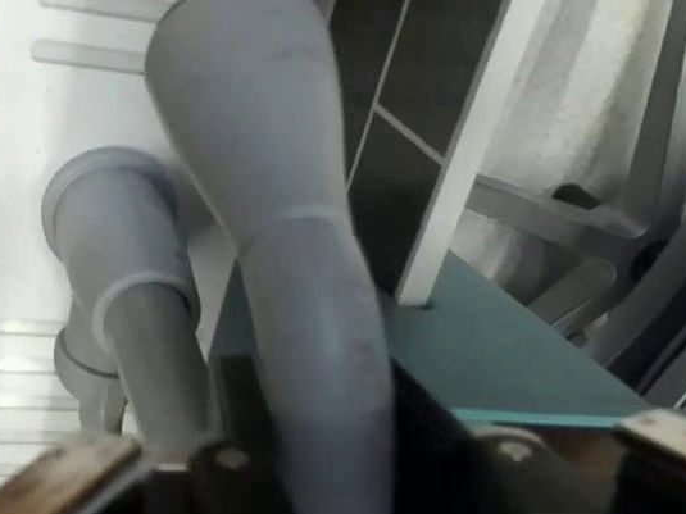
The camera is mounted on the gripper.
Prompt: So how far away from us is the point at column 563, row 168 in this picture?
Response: Roughly 1147 millimeters.

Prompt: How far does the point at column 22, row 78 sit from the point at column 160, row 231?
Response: I get 76 millimeters.

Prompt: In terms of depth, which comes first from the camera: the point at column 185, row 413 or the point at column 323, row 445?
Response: The point at column 323, row 445, it seems.

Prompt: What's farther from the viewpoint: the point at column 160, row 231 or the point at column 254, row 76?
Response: I'd go with the point at column 160, row 231.

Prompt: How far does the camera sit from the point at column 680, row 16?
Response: Estimated at 988 millimeters.

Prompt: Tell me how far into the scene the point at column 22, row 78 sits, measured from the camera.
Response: About 315 millimeters from the camera.

